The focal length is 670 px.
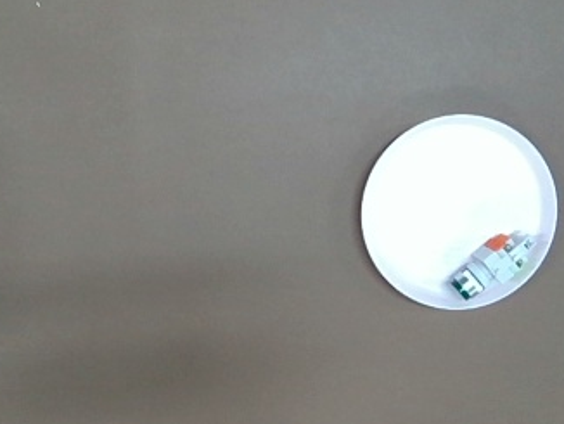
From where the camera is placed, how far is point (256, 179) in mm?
649

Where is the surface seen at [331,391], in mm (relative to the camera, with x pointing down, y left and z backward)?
(181, -49, -670)

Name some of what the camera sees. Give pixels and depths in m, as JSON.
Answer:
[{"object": "white plate", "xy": [431, 194], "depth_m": 0.649}]

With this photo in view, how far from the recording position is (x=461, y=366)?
0.671 meters

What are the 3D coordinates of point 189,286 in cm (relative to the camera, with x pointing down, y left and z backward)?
(7.4, 9.2, -65.6)

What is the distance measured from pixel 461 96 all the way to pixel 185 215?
0.287 metres

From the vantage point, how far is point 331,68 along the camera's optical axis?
2.107ft

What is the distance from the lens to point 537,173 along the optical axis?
647mm

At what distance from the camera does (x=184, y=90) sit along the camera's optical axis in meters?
0.640

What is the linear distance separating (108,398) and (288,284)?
0.709 ft

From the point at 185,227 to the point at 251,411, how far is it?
0.646 ft

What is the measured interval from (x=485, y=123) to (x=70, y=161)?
39.8 cm

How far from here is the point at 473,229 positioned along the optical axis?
2.144ft

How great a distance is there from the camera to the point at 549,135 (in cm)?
65.3

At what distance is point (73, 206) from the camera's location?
25.44 inches
